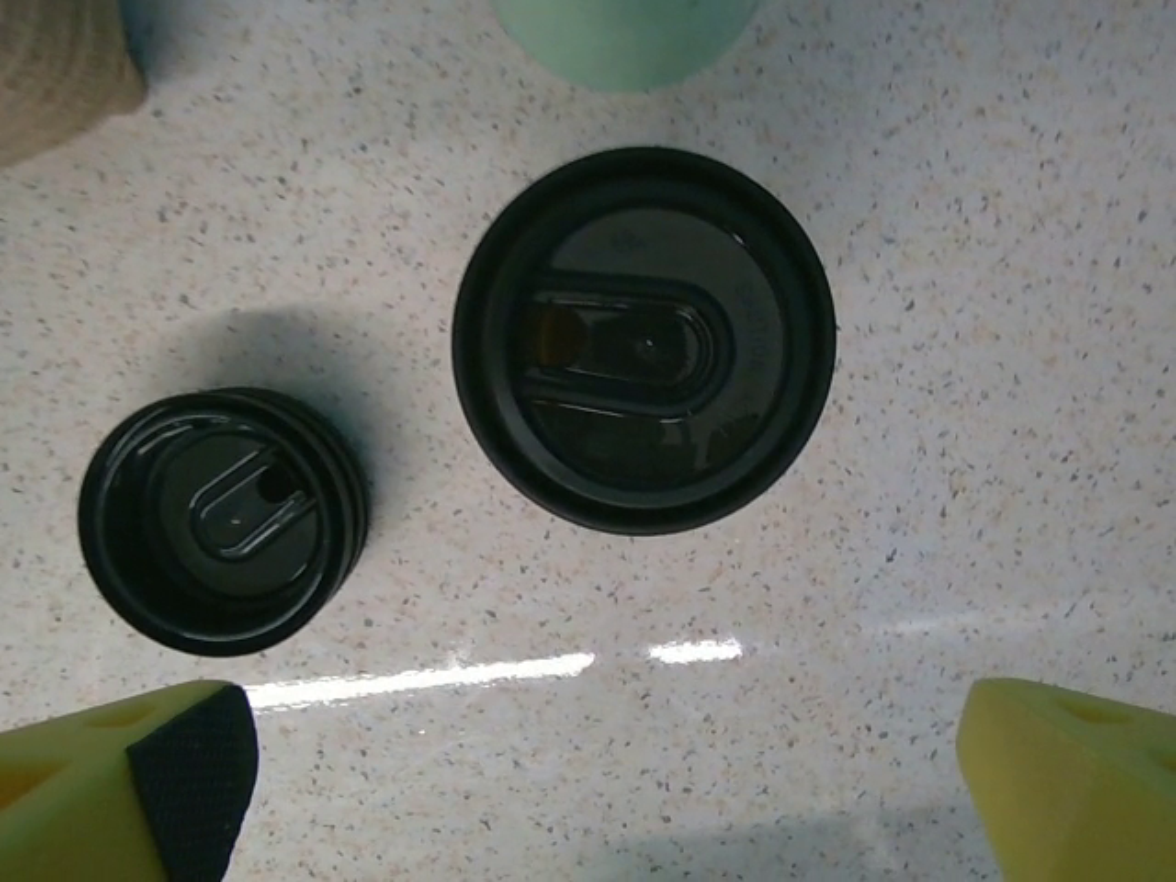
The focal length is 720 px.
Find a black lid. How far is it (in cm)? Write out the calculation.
Location: (644, 322)
Endpoints: (643, 149), (643, 533)
Size in pixels = 533 - 149 = 384 px
Physical size: about 8.6 cm
Depth = focal length * physical size / size in pixels = 720 * 8.6 / 384 = 16.1 cm
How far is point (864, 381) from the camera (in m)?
0.28
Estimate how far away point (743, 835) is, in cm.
30.4
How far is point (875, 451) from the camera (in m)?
0.28
